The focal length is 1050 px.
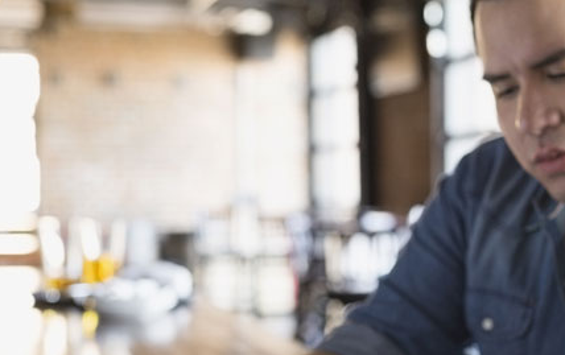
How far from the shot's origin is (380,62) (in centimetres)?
900

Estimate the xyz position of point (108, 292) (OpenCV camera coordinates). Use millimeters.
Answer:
(-423, 284, 2660)

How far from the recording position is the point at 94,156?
1187cm

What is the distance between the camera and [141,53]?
12.0m

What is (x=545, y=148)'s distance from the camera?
4.62 ft

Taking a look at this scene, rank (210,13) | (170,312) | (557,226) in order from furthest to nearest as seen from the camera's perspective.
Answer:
1. (210,13)
2. (170,312)
3. (557,226)

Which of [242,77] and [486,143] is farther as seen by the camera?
[242,77]

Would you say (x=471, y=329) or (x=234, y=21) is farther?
(x=234, y=21)

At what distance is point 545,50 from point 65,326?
148cm

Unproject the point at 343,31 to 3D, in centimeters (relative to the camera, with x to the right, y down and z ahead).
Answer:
(60, -142, 1031)

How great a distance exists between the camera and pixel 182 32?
12.1 m

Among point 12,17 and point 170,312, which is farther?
point 12,17

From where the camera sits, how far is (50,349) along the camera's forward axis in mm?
2137

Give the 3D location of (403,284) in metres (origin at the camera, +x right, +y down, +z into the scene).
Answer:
(0.19, 0.16, 1.61)

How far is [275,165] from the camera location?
475 inches

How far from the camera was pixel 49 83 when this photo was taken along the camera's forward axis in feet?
38.8

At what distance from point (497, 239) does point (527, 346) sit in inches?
6.9

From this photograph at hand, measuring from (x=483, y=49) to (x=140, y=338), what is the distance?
1116 millimetres

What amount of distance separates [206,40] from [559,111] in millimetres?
10976

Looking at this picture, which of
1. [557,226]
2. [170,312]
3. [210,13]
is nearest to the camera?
[557,226]

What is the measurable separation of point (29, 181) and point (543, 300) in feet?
38.6

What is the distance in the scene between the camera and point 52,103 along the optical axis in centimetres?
1179

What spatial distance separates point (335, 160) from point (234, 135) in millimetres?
1575
